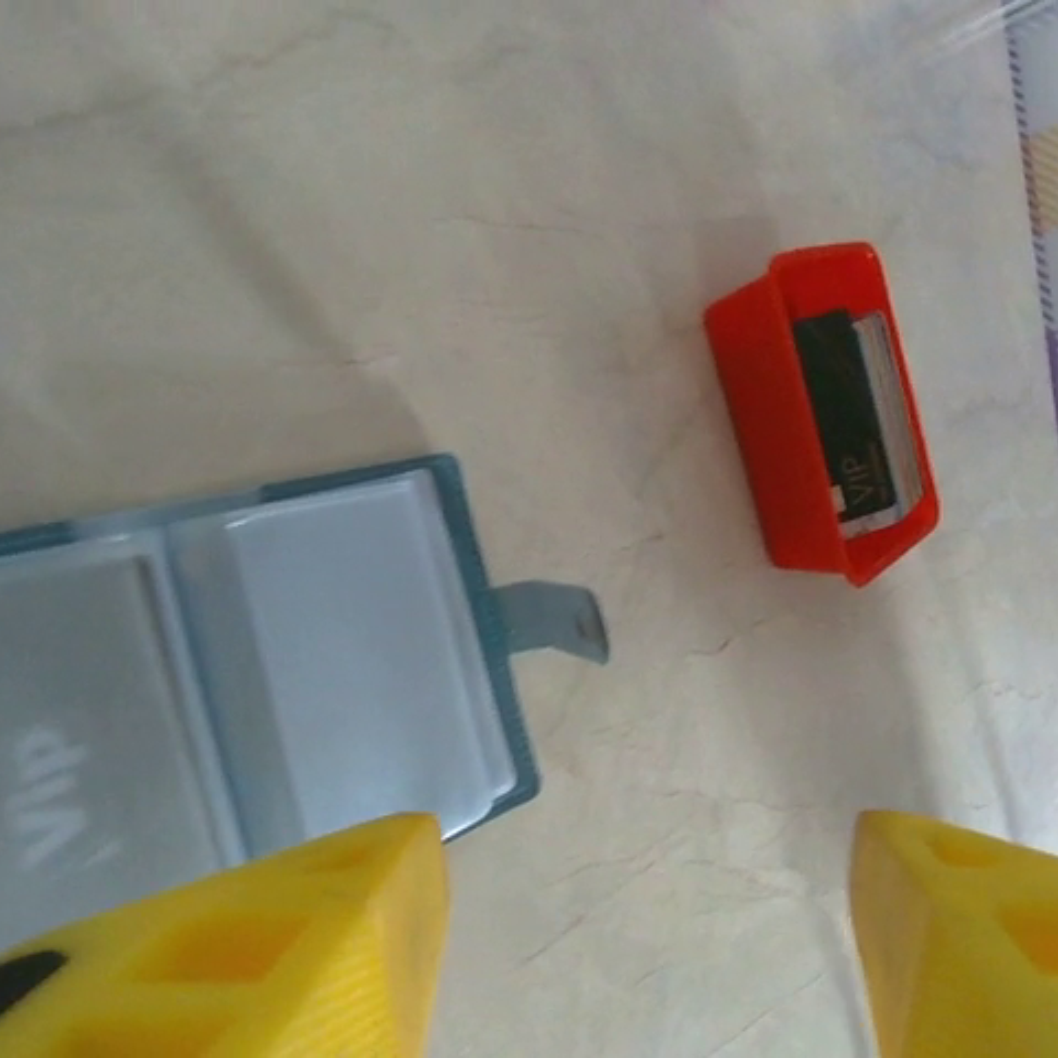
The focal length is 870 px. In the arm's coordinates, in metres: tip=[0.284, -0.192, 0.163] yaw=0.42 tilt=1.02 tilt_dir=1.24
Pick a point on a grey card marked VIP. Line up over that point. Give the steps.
Grey card marked VIP: pixel (65, 790)
Going straight down, the gripper lands at: (168, 794)
Gap right in the picture ≈ -0.019 m
Gap up in the picture ≈ 0.002 m
Picture right, in the arm's axes = (cos(yaw), sin(yaw)) = (cos(0.42), sin(0.42)) = (0.913, 0.408)
Picture up, in the arm's axes = (-sin(yaw), cos(yaw)) = (-0.408, 0.913)
Move = gap right * picture right + gap up * picture up = -0.019 * (0.913, 0.408) + 0.002 * (-0.408, 0.913) = (-0.018, -0.006) m
Target = tip + move = (0.284, -0.192) + (-0.018, -0.006) = (0.266, -0.198) m
Length of the move = sqrt((-0.018)^2 + (-0.006)^2) = 0.019 m
Lined up before the move (within 0.02 m)? 0.019 < 0.02, so yes
